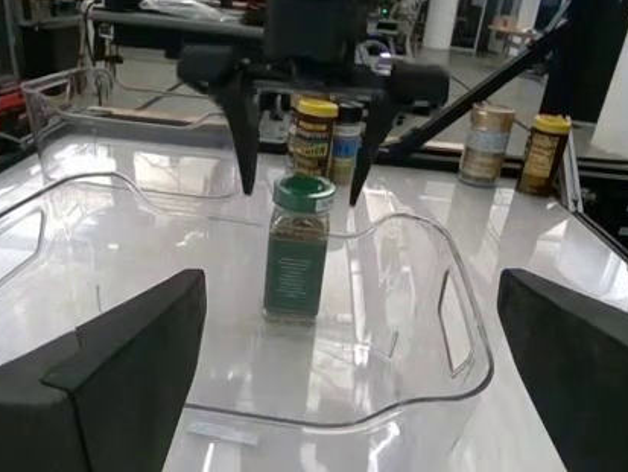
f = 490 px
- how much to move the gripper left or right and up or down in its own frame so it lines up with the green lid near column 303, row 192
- Left: 1.6 cm, down: 5.6 cm.
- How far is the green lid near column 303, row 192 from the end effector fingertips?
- Approximately 23.8 cm.
